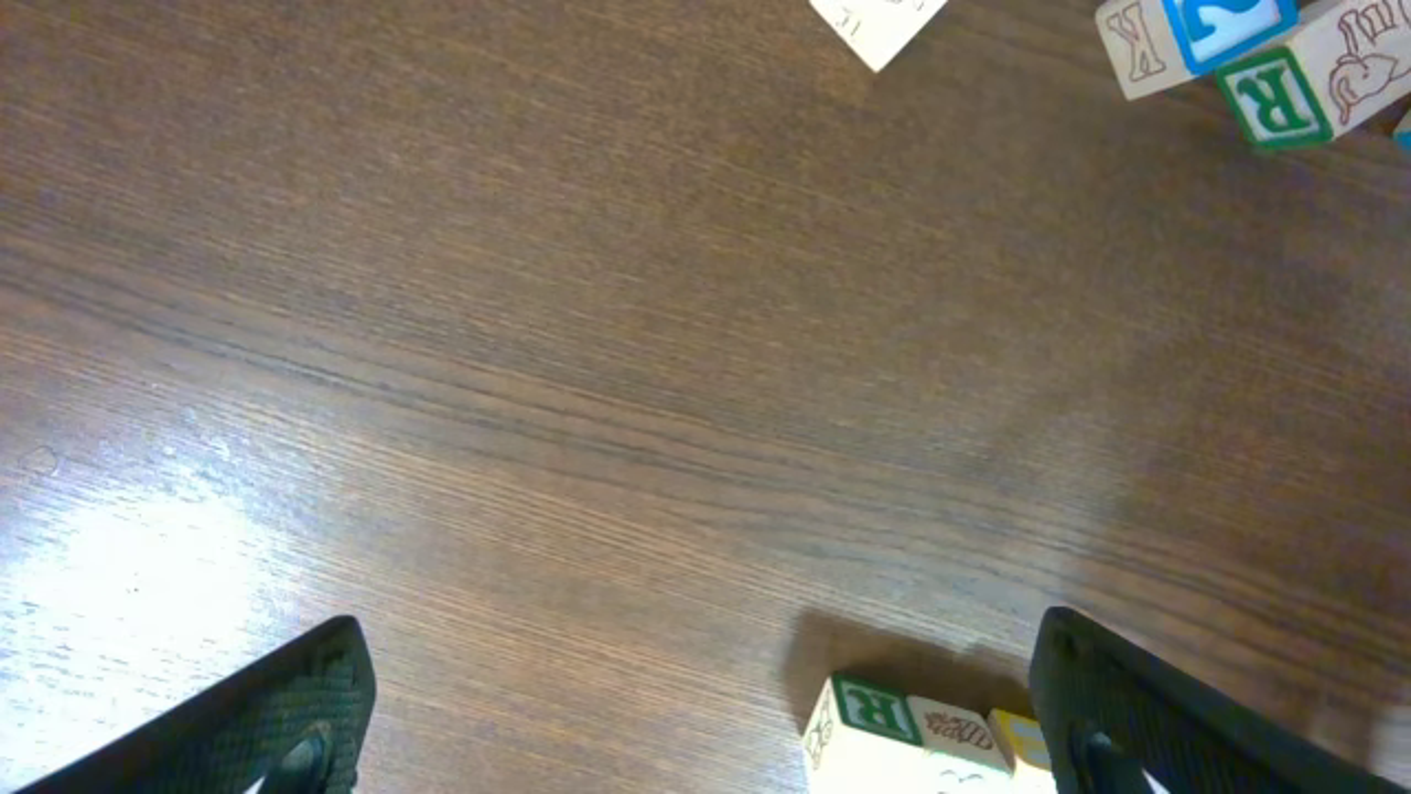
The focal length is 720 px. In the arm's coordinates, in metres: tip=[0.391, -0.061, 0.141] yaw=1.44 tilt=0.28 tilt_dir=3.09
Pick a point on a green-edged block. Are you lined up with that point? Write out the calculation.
Green-edged block: pixel (1262, 80)
Where the gripper would land: (715, 419)
Error right in the image ≈ 0.155 m
Error up in the image ≈ 0.104 m
Image right, in the arm's axes = (cos(yaw), sin(yaw)) = (cos(1.44), sin(1.44)) = (0.130, 0.991)
Image up, in the arm's axes = (-sin(yaw), cos(yaw)) = (-0.991, 0.130)
Move = error right × image right + error up × image up = 0.155 × (0.130, 0.991) + 0.104 × (-0.991, 0.130) = (-0.083, 0.167) m
Goal = tip + move = (0.391, -0.061) + (-0.083, 0.167) = (0.308, 0.106) m
Length of the move = √((-0.083)² + 0.167²) = 0.186 m
Lined up (within 0.02 m)? 0.186 ≥ 0.02, so no
